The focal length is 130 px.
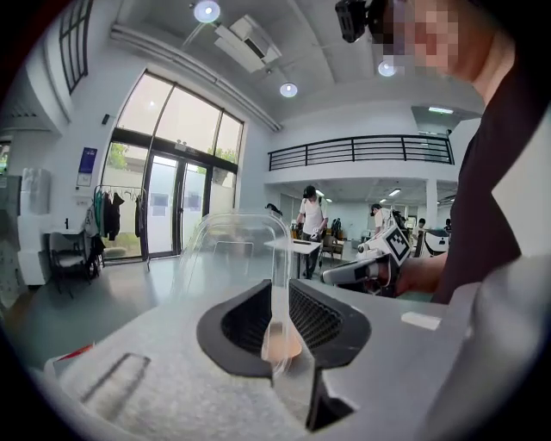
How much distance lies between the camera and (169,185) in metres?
2.384

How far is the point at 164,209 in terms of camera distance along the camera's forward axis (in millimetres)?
2337

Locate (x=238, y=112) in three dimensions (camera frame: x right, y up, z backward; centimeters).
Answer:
(-126.0, 334.0, -339.1)

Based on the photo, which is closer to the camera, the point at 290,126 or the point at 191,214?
the point at 191,214

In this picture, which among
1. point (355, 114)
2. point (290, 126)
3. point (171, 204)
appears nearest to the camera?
point (171, 204)

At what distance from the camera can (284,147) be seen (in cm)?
450.2

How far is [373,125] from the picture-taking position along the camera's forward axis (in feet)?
9.594

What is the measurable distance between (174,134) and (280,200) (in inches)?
175.97

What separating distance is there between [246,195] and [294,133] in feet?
9.423

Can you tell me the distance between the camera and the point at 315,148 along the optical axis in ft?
12.691

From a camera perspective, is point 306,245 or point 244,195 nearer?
point 306,245

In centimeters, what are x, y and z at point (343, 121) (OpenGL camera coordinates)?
(209.8, 308.1, -339.3)

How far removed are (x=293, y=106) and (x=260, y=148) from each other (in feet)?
7.541

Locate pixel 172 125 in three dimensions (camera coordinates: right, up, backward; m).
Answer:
(-2.485, 2.154, -2.155)

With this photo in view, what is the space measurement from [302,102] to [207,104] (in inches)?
135.42

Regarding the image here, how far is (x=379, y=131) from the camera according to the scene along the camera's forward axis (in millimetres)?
2844

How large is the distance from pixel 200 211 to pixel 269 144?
11.954 feet

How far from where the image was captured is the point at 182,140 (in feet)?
8.048

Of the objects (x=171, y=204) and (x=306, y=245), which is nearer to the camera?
(x=306, y=245)

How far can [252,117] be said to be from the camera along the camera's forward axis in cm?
388.4

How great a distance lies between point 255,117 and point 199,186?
319.1 cm

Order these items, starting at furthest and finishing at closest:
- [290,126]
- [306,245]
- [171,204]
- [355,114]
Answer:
1. [290,126]
2. [355,114]
3. [171,204]
4. [306,245]

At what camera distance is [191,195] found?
2.874 meters
